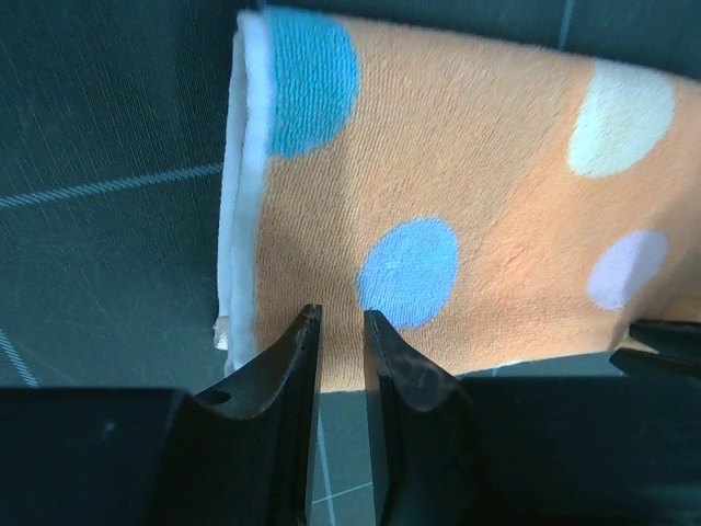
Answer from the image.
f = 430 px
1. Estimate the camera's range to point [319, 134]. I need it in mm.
121 millimetres
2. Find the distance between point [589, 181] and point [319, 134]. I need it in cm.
11.4 centimetres
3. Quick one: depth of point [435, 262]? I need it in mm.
164 millimetres
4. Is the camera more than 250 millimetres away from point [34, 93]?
No
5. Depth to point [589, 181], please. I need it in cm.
16.9 centimetres
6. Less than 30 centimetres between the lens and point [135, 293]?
Yes
